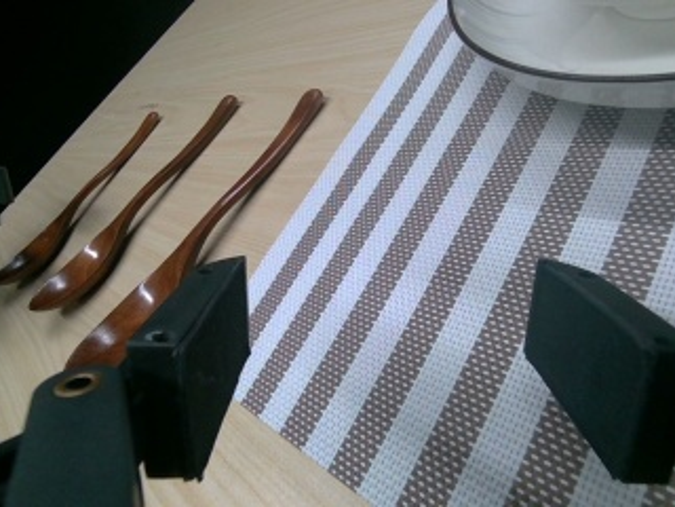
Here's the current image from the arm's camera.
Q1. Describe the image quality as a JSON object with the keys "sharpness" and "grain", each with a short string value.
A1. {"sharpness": "slightly soft", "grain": "some visible noise"}

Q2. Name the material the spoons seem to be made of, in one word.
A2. Wood

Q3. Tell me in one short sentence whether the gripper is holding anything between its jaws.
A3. No, the gripper's jaws are open and not holding anything.

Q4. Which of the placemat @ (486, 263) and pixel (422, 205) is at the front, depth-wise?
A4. Looks like the placemat @ (486, 263).

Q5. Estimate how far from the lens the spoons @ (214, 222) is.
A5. I'd estimate 224mm.

